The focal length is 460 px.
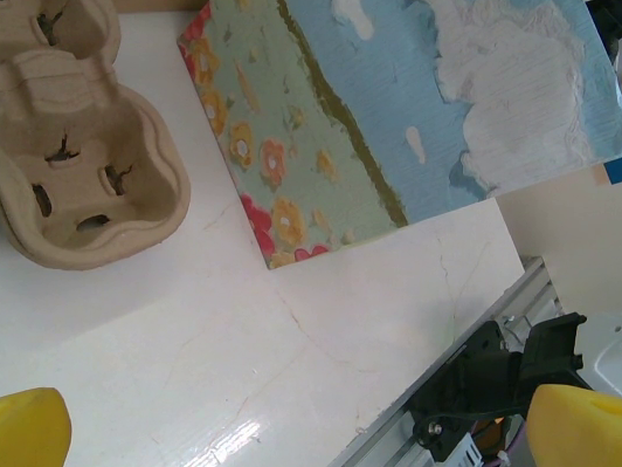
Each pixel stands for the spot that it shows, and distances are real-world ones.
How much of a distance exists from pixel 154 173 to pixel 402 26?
0.544ft

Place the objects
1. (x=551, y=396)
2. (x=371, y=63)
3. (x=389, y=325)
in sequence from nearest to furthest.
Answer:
(x=551, y=396) < (x=371, y=63) < (x=389, y=325)

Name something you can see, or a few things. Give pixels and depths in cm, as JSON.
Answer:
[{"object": "cup carrier", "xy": [67, 158], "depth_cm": 28.5}, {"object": "table", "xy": [207, 357], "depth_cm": 32.9}]

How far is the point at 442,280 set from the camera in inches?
21.51

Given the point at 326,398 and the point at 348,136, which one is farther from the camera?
the point at 326,398

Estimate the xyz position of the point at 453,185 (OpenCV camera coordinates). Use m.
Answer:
(0.075, -0.025, 0.247)

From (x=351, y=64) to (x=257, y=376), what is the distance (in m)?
0.233

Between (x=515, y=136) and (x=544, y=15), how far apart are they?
0.166 ft

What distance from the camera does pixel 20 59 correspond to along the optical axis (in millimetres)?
240

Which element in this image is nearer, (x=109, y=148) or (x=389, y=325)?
(x=109, y=148)

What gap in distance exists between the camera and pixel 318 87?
286 millimetres

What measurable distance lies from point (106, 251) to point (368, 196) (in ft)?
0.511

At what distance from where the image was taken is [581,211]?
690 mm

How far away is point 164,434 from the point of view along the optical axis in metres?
0.295

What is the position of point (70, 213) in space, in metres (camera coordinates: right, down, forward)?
(-0.148, -0.012, 0.276)

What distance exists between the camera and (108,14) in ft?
0.918

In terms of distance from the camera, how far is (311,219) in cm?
32.9

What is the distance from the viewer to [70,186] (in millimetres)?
281
